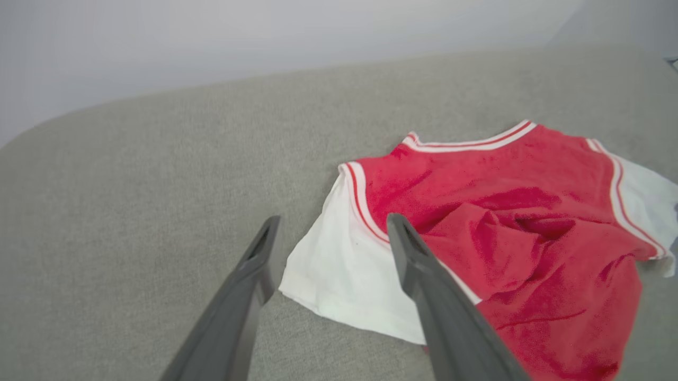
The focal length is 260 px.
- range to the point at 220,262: 8.9 inches.
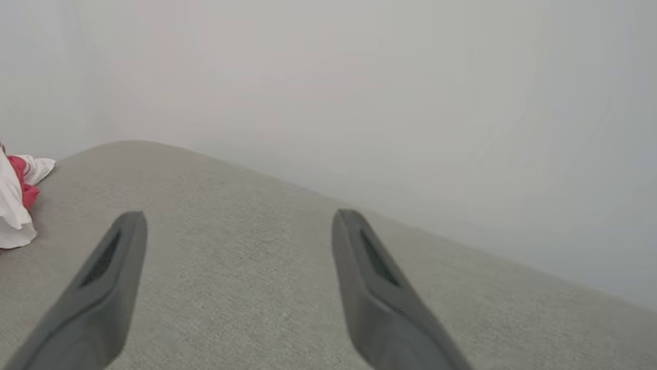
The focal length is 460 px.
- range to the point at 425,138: 23.5 inches.
